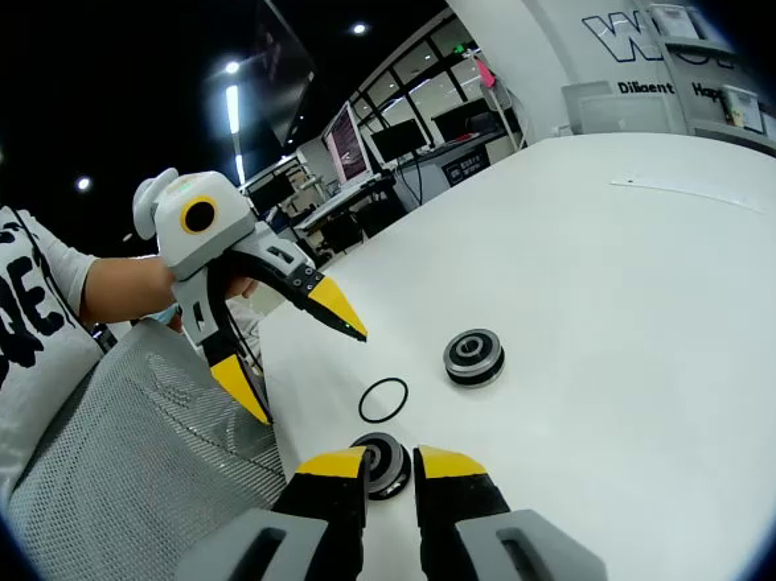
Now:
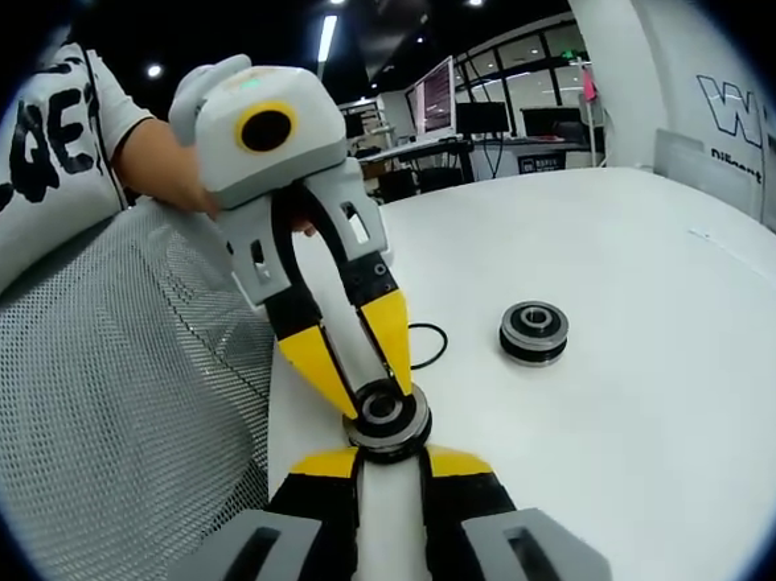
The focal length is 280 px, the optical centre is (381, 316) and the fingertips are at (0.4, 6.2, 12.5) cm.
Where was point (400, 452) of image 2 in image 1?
[388, 490]
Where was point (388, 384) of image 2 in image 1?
[368, 438]
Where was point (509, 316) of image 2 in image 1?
[448, 353]
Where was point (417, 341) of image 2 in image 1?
[383, 396]
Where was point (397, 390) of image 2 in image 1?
[376, 440]
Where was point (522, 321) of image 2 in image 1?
[459, 355]
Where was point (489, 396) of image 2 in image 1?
[450, 423]
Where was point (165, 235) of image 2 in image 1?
[148, 359]
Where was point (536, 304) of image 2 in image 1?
[467, 334]
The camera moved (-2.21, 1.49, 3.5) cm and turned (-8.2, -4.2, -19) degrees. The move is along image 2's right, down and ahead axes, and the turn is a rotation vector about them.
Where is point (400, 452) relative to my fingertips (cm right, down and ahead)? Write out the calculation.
Match in image 1: (388, 490)
Lens distortion: too large to triangulate
Depth ≈ 11.6 cm
Right of the camera ≈ 0.9 cm
Down from the camera ≈ 6.2 cm
From the fingertips = (right, down, depth) − fingertips = (0.9, 6.2, 11.6) − (0.4, 6.2, 12.5) = (0.5, 0.0, -0.9) cm
Between the fingers? yes
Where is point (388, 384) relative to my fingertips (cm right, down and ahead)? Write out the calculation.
Match in image 1: (368, 438)
Lens distortion: too large to triangulate
Depth ≈ 13.8 cm
Right of the camera = (x − centre x) × depth / focal length = (388 − 381) × 13.8 / 280 = 0.3 cm
Down from the camera = (y − centre y) × depth / focal length = (384 − 316) × 13.8 / 280 = 3.4 cm
From the fingertips = (right, down, depth) − fingertips = (0.3, 3.4, 13.8) − (0.4, 6.2, 12.5) = (-0.1, -2.8, 1.3) cm
Between the fingers? no
